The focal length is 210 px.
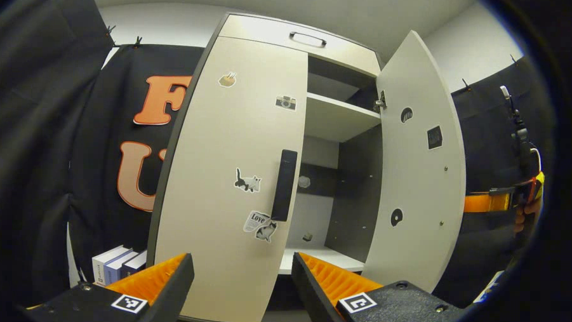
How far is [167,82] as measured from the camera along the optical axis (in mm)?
787

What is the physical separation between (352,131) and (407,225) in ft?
1.32

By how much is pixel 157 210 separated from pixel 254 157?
22.8 cm

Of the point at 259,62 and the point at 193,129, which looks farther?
the point at 259,62

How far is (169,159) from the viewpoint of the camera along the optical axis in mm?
343

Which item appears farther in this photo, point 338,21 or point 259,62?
point 338,21

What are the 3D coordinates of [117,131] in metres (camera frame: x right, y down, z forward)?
(-0.742, -0.153, 0.669)

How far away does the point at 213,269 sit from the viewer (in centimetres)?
33.3

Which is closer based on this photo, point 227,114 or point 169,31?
point 227,114

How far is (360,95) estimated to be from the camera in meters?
0.65

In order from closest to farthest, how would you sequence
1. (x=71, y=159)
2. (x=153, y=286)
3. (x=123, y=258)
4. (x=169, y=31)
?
(x=153, y=286)
(x=123, y=258)
(x=71, y=159)
(x=169, y=31)

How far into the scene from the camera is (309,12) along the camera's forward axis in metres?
1.74

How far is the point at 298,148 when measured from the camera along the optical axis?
0.42m

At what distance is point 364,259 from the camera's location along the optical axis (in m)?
0.49

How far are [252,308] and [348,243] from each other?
375mm

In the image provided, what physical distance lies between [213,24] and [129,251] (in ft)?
7.25

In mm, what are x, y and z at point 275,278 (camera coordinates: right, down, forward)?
(-7, 281, 365)

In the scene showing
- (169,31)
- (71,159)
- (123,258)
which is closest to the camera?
(123,258)

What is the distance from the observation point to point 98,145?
1.999 feet

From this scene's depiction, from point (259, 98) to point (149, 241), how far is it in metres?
0.42

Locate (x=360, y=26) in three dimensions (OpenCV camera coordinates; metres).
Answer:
(1.024, -1.781, 1.828)

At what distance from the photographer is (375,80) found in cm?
56.6

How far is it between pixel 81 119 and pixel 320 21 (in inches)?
99.93
